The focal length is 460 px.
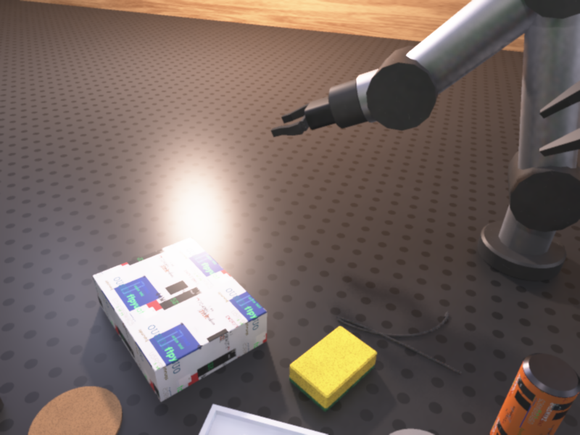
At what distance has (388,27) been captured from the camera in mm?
2283

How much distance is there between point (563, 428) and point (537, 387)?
16.5cm

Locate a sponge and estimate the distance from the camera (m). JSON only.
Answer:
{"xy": [332, 367], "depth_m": 0.579}

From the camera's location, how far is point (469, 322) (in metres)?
0.694

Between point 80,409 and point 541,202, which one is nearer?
point 80,409

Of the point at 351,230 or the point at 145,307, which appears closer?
the point at 145,307

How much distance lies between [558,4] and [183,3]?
238.2 cm

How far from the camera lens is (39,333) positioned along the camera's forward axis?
2.137ft

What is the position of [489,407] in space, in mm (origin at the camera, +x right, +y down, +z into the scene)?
(249, 237, 573)

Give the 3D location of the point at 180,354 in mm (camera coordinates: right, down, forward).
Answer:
(-132, 165, 553)

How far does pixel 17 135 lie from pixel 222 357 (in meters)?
0.951

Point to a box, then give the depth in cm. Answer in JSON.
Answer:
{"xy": [180, 315], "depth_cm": 60.8}

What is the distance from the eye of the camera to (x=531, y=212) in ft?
2.375

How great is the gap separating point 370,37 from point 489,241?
177.3cm

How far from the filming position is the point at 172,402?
56.6 cm

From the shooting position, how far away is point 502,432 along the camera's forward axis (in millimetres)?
504

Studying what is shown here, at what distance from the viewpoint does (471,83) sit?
171.2 cm

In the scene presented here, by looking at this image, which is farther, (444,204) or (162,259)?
(444,204)

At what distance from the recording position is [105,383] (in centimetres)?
58.6
